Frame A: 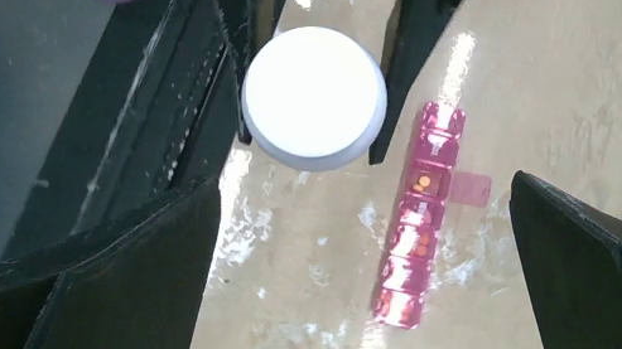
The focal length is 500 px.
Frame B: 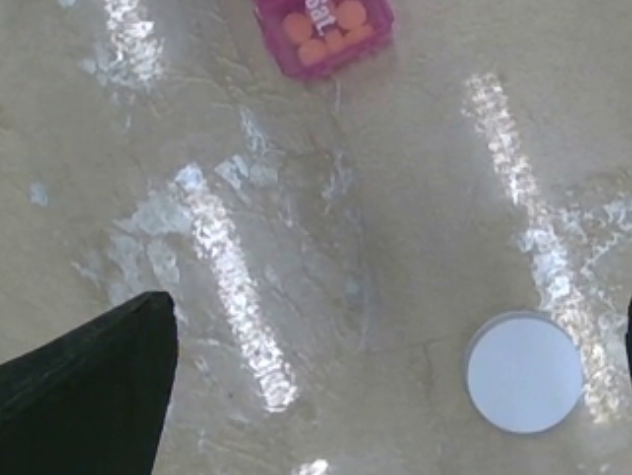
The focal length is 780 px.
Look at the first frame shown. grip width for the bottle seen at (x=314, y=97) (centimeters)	4.3
